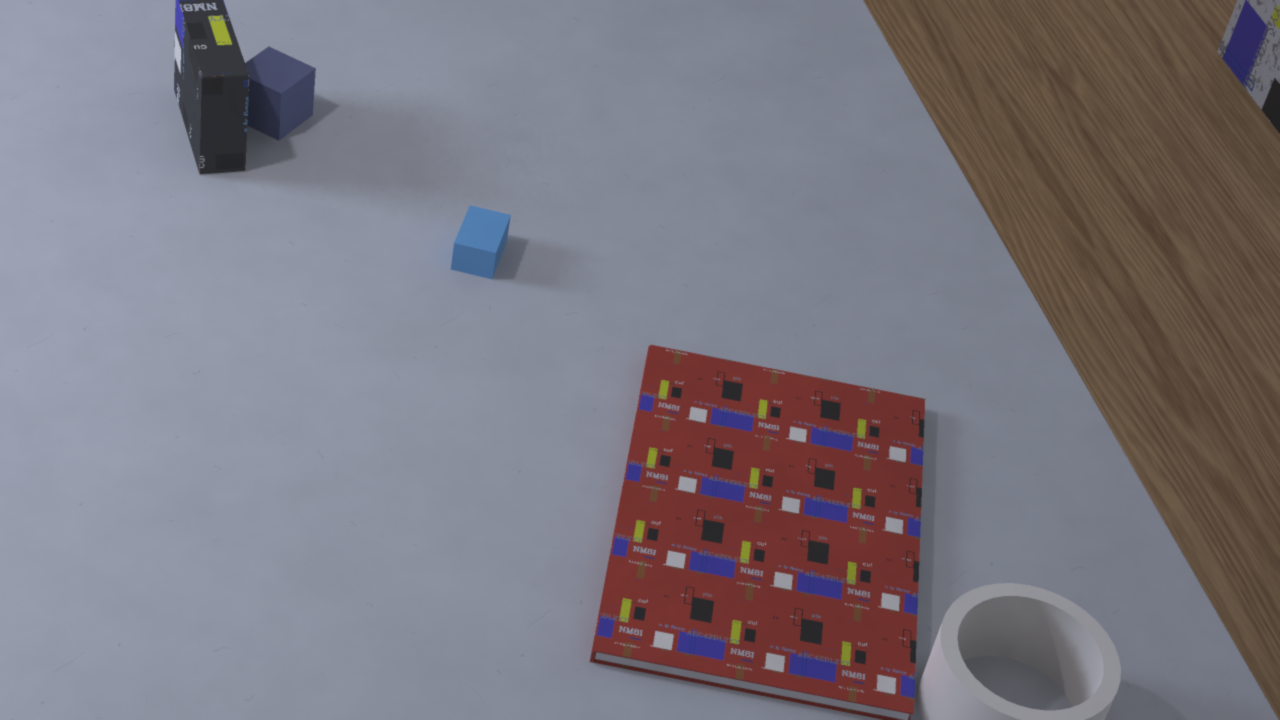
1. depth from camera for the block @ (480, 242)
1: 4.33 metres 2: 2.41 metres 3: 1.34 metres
3
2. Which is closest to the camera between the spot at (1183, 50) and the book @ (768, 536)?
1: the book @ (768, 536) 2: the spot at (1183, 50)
1
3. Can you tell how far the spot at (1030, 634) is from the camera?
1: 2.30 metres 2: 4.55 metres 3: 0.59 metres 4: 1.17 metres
4
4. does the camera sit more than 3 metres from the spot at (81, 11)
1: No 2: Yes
1
